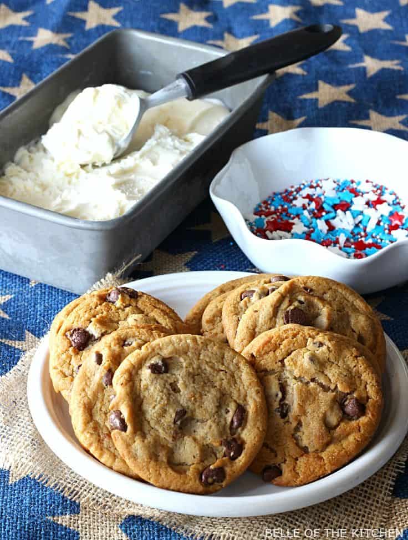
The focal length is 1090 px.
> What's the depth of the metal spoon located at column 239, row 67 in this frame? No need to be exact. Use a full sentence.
The metal spoon located at column 239, row 67 sits 75 centimetres from the camera.
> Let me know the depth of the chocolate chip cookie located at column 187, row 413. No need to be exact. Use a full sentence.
The chocolate chip cookie located at column 187, row 413 sits 54 centimetres from the camera.
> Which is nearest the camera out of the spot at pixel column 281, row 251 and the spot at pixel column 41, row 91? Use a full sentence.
In the comparison between the spot at pixel column 281, row 251 and the spot at pixel column 41, row 91, the closer to the camera is the spot at pixel column 281, row 251.
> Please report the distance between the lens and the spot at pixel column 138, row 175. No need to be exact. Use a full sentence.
The camera's distance to the spot at pixel column 138, row 175 comes out to 71 centimetres.
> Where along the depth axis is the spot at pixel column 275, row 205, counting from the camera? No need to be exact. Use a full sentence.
The distance from the camera to the spot at pixel column 275, row 205 is 73 centimetres.
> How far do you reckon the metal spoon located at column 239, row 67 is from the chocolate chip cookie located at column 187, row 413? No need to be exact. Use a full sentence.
The distance of the metal spoon located at column 239, row 67 from the chocolate chip cookie located at column 187, row 413 is about 30 centimetres.
